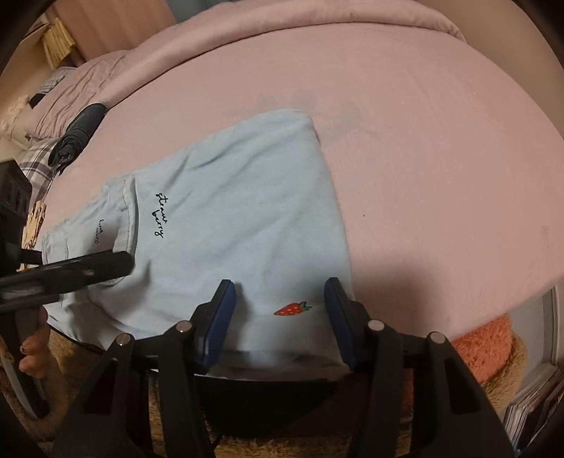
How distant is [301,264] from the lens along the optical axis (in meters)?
0.153

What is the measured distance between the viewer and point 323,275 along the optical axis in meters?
0.146

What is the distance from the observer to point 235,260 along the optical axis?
16.4 centimetres

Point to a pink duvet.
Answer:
(250, 22)

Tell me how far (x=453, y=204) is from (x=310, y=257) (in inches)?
5.02

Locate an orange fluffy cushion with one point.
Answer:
(483, 345)

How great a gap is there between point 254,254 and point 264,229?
0.021m

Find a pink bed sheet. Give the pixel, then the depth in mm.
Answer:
(423,141), 159 mm

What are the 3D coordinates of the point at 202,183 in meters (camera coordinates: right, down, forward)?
(-0.075, -0.046, 0.191)

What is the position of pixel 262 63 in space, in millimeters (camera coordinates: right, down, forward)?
(-36, -299, 296)

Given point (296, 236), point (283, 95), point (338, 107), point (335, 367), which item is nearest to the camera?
point (335, 367)

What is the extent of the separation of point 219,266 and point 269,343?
70 mm

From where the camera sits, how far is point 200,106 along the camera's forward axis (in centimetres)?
27.4

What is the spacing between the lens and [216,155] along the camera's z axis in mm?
188

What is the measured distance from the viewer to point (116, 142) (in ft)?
1.073

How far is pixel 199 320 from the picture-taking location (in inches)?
3.45

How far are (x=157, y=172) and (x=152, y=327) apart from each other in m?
0.158

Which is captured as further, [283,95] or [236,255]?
[283,95]

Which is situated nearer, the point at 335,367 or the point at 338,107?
the point at 335,367

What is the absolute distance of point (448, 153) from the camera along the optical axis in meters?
0.150
